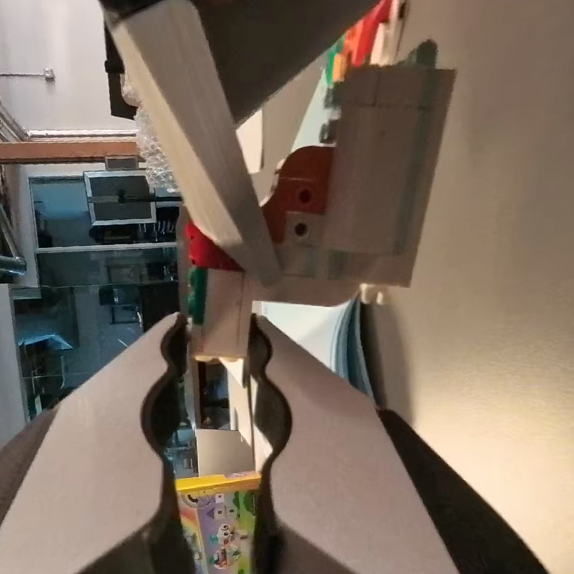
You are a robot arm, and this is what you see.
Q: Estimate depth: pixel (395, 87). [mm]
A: Somewhere near 117 millimeters.
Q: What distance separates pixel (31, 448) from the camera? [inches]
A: Estimated at 3.0 inches.
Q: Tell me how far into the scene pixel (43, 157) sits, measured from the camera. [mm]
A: 4770 millimeters or so.
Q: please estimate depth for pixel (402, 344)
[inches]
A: 7.9 inches from the camera.
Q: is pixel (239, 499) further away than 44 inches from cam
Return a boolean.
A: False
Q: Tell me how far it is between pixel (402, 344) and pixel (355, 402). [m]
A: Straight line: 0.109 meters.
